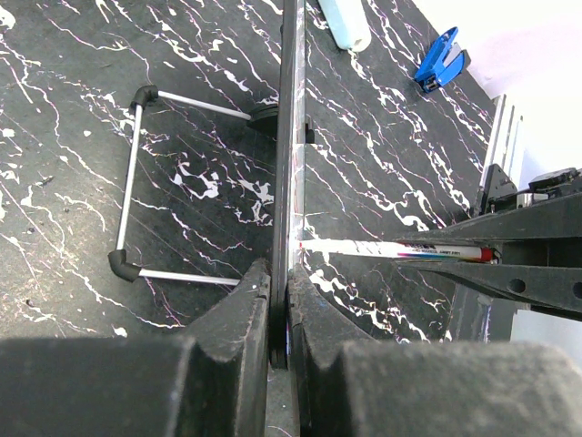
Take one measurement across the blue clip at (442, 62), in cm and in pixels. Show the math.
True size ≈ 6.1 cm
Opposite edges: (430, 47), (455, 77)
Size in pixels = √((455 - 430)² + (77 - 47)²) = 39 px
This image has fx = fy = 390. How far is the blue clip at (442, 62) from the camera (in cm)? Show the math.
Distance = focal length × true size / size in pixels = 390 × 6.1 / 39 = 61.0 cm
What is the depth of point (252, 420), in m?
0.07
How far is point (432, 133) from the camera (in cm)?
56.3
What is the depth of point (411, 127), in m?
0.53
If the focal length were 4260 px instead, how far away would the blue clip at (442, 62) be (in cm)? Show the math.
Distance = focal length × true size / size in pixels = 4260 × 6.1 / 39 = 666.3 cm
